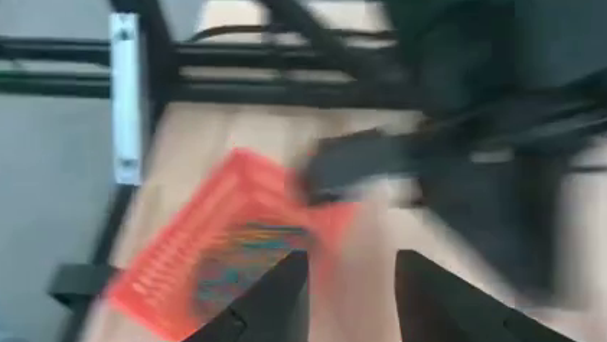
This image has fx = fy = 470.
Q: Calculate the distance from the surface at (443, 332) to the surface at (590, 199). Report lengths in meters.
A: The actual distance between the surface at (443, 332) and the surface at (590, 199) is close to 0.390 meters.
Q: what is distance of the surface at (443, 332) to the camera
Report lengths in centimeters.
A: The distance between the lens and the surface at (443, 332) is 7.6 centimeters.
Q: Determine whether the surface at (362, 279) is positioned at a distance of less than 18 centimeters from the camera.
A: no
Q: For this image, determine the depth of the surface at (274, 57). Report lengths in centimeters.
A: In camera coordinates, the surface at (274, 57) has a depth of 49.4 centimeters.
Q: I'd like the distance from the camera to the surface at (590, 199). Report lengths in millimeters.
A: In camera coordinates, the surface at (590, 199) has a depth of 396 millimeters.
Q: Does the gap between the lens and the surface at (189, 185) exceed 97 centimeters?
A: no
